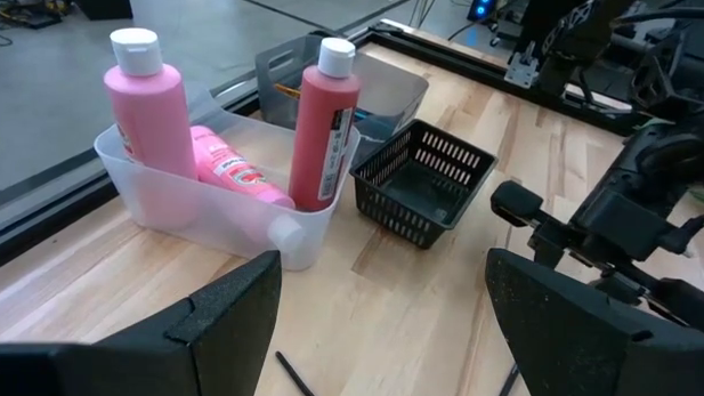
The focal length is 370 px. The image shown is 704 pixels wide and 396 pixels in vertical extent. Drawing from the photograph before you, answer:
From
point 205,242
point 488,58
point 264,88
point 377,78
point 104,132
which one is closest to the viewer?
point 104,132

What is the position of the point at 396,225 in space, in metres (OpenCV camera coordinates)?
(0.043, 0.027, 0.362)

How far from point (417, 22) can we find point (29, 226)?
3.60 metres

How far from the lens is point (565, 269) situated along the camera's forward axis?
0.38 metres

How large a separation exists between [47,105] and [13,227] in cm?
197.4

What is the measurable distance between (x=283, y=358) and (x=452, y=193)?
0.27 m

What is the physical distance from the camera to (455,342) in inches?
11.66

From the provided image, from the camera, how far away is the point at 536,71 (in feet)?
2.34

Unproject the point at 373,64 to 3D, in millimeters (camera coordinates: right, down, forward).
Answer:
(30, -182, 504)

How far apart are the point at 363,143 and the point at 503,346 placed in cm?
25.1

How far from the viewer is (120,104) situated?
0.24m

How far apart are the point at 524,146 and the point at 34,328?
595 millimetres

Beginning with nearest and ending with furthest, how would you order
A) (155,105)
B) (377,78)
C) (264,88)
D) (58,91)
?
(155,105) < (264,88) < (377,78) < (58,91)

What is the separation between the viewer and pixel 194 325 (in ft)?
0.21

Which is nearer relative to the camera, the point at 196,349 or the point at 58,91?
the point at 196,349

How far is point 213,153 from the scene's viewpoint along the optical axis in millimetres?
338

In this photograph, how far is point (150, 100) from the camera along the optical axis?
0.803 feet

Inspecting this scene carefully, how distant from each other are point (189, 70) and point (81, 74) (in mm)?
557

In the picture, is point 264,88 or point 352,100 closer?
point 352,100

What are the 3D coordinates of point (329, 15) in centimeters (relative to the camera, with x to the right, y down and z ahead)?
(-20.5, -164.0, 331.2)

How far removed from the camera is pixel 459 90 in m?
0.67

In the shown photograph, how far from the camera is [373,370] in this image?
10.58 inches

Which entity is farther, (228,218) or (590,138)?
(590,138)
